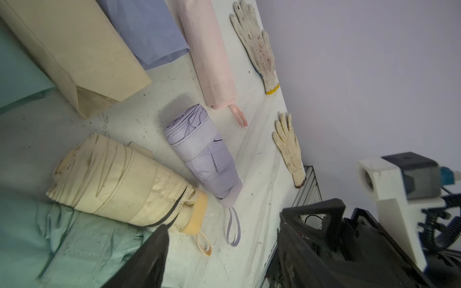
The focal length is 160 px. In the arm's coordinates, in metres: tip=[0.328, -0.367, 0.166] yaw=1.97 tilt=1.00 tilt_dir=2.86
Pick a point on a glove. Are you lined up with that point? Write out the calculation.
Glove: pixel (285, 139)
Going straight down, the gripper lands at: (157, 213)
Gap right in the image ~ 0.374 m
Gap up in the image ~ 0.148 m
Image right, in the arm's axes = (cos(yaw), sin(yaw)) = (cos(1.97), sin(1.97)) = (-0.389, 0.921)
Image up, in the arm's axes = (-sin(yaw), cos(yaw)) = (-0.921, -0.389)
Move = gap right * image right + gap up * image up = 0.374 * (-0.389, 0.921) + 0.148 * (-0.921, -0.389) = (-0.282, 0.287) m
Target = tip + move = (0.328, -0.367) + (-0.282, 0.287) = (0.046, -0.080) m
Distance to move = sqrt((-0.282)**2 + 0.287**2) = 0.402 m
Lined up (within 0.02 m)? 0.402 >= 0.02, so no
